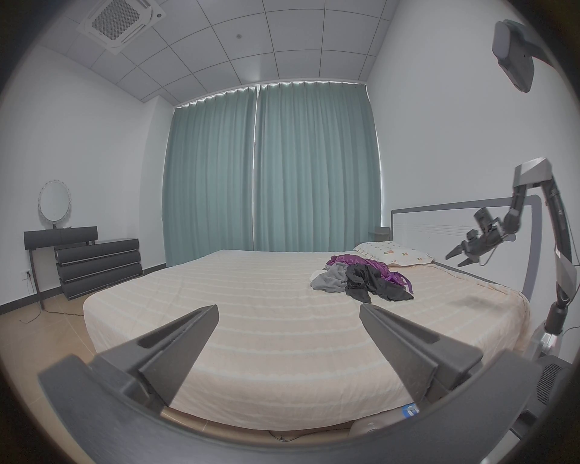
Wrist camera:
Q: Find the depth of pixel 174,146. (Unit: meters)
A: Roughly 2.06 m.
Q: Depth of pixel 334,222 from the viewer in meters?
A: 1.94 m.
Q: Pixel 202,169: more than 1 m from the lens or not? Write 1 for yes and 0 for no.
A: 1
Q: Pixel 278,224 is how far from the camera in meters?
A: 2.00 m.
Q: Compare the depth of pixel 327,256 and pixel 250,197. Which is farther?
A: Pixel 250,197 is more distant.
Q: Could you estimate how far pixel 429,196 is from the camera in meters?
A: The camera is 0.98 m from pixel 429,196.
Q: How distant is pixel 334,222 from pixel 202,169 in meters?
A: Roughly 2.04 m.
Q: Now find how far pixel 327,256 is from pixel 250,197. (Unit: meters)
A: Around 1.24 m, point to point.
